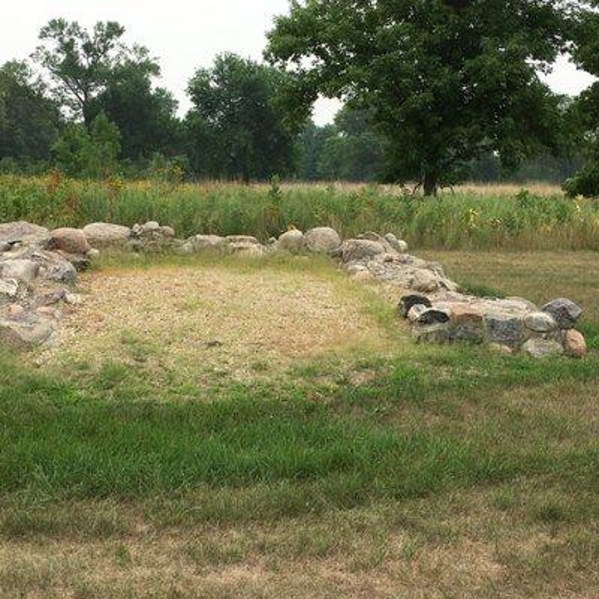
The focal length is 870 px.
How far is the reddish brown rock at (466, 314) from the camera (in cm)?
660.9
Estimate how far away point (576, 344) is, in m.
6.445
